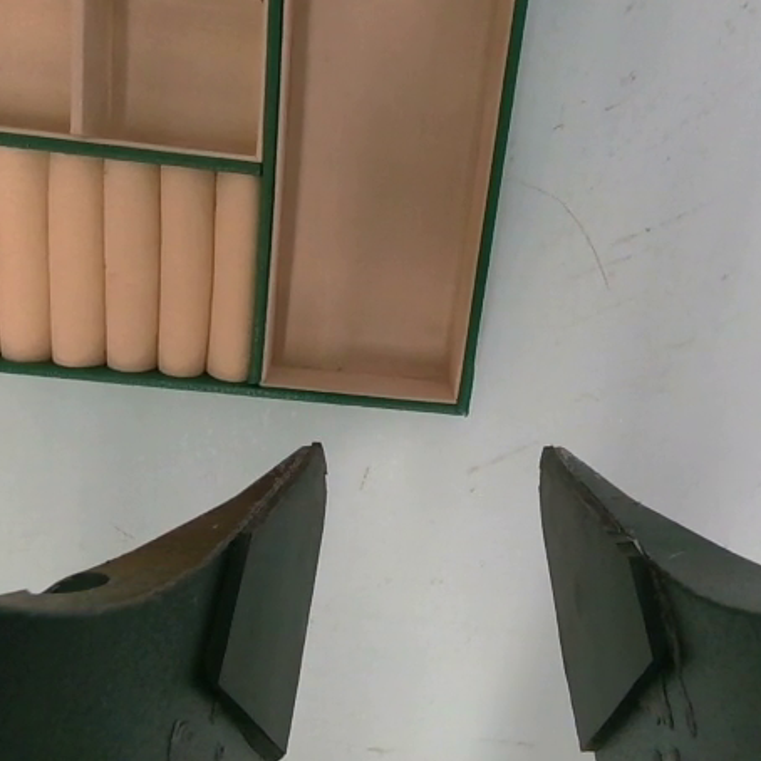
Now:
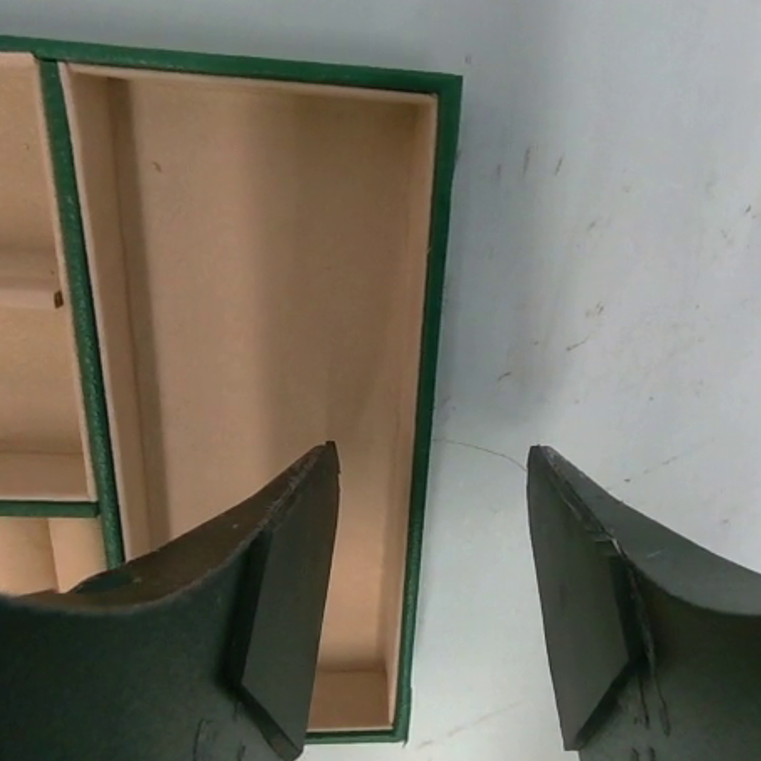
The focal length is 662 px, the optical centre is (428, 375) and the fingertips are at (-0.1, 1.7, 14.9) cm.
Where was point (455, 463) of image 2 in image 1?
[517, 199]
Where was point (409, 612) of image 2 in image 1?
[475, 320]
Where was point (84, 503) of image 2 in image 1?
[252, 163]
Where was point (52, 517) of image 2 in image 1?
[225, 171]
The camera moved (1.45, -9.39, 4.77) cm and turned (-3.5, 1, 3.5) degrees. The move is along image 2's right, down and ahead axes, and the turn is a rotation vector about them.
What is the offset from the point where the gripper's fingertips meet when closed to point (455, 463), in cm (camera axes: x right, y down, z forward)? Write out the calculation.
Match in image 1: (517, 199)
Lens distortion: small
Corrected for the turn = (517, 199) rotated by (3.5, -1, -3.5) degrees = (494, 150)
Disparity in y = 150 - 463 = -313 px
Pixels from centre = 150 - 375 = -225 px
Depth = (focal length × move down - pixels from centre × move ahead) / disparity = (662 × (-9.39) - (-225) × 4.77) / (-313) = (-6216.18 - (-1073.25)) / (-313) = -5142.93 / (-313) = 16.4 cm
Right of the camera = (x - centre x) × depth / focal length = (455 - 428) × 16.4 / 662 = 0.7 cm
Down from the camera = (y - centre y) × depth / focal length = (463 - 375) × 16.4 / 662 = 2.2 cm
From the fingertips = (right, down, depth) - fingertips = (0.7, 2.2, 16.4) - (-0.1, 1.7, 14.9) = (0.8, 0.5, 1.5) cm
Would closing now pinch that exact spot? maybe
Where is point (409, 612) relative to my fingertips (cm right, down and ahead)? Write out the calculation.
Match in image 1: (475, 320)
Lens distortion: small
Corrected for the turn = (475, 320) rotated by (3.5, -1, -3.5) degrees = (459, 277)
Disparity in y = 277 - 612 = -335 px
Pixels from centre = 277 - 375 = -98 px
Depth = (focal length × move down - pixels from centre × move ahead) / disparity = (662 × (-9.39) - (-98) × 4.77) / (-335) = (-6216.18 - (-467.46)) / (-335) = -5748.72 / (-335) = 17.2 cm
Right of the camera = (x - centre x) × depth / focal length = (409 - 428) × 17.2 / 662 = -0.5 cm
Down from the camera = (y - centre y) × depth / focal length = (612 - 375) × 17.2 / 662 = 6.2 cm
From the fingertips = (right, down, depth) - fingertips = (-0.5, 6.2, 17.2) - (-0.1, 1.7, 14.9) = (-0.4, 4.5, 2.3) cm
Would closing now pinch that exact spot? no
